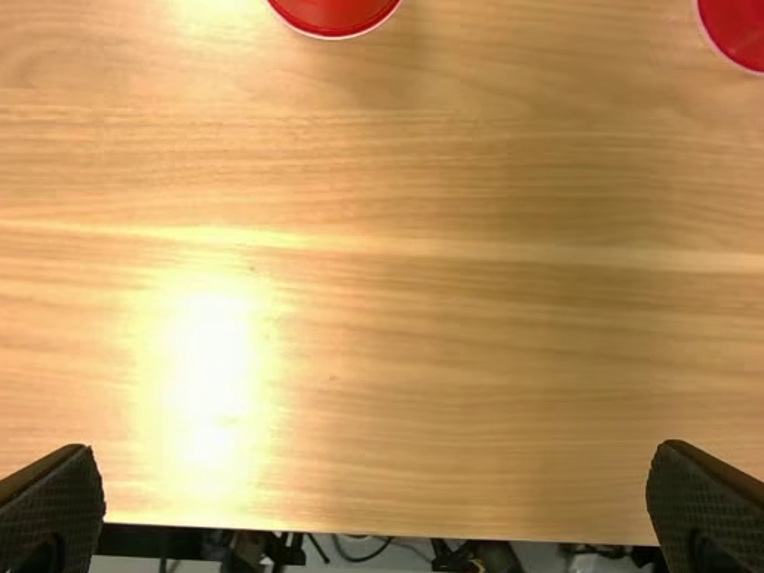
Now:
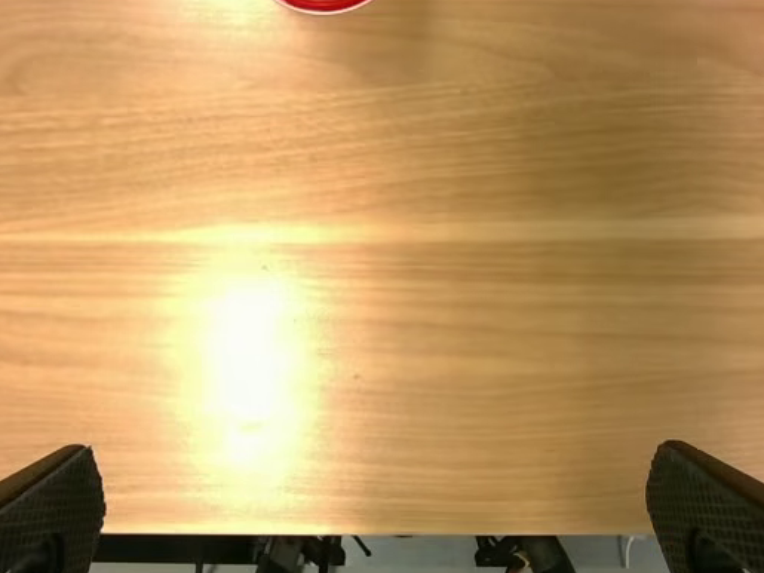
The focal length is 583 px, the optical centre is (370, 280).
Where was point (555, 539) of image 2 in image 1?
[509, 546]
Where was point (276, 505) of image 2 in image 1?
[246, 500]
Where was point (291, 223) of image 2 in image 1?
[281, 229]
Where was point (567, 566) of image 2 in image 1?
[519, 572]
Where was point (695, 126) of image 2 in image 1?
[654, 168]
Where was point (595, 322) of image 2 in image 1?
[557, 340]
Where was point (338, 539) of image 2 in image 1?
[300, 540]
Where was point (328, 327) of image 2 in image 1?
[309, 329]
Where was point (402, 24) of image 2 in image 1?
[398, 54]
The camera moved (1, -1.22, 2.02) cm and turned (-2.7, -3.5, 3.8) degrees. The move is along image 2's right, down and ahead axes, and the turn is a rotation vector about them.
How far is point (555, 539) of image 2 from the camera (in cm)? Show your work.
Match in image 1: (509, 546)
Lens distortion: small
Corrected for the turn = (509, 546) rotated by (2.7, 3.5, -3.8) degrees = (561, 507)
Shift in y = 507 - 539 = -32 px
Pixels from centre = 507 - 280 = 227 px
Depth = (focal length * move down - pixels from centre * move ahead) / shift = (583 * (-1.22) - 227 * 2.02) / (-32) = (-711.26 - 458.54) / (-32) = -1169.8 / (-32) = 36.6 cm
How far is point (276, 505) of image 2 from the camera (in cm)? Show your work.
Match in image 1: (246, 500)
Lens distortion: small
Corrected for the turn = (246, 500) rotated by (2.7, 3.5, -3.8) degrees = (298, 473)
Shift in y = 473 - 505 = -32 px
Pixels from centre = 473 - 280 = 193 px
Depth = (focal length * move down - pixels from centre * move ahead) / shift = (583 * (-1.22) - 193 * 2.02) / (-32) = (-711.26 - 389.86) / (-32) = -1101.12 / (-32) = 34.4 cm
